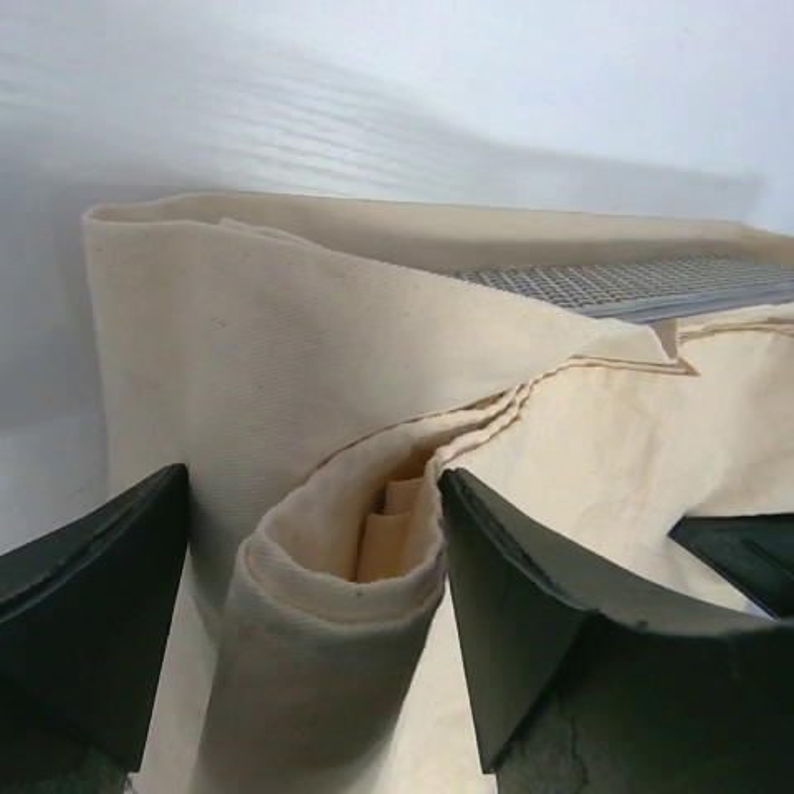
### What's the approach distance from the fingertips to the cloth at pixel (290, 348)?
0.007 m

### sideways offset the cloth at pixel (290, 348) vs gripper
left by 0.005 m

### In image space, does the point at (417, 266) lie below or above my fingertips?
above

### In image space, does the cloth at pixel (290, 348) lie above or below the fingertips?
above

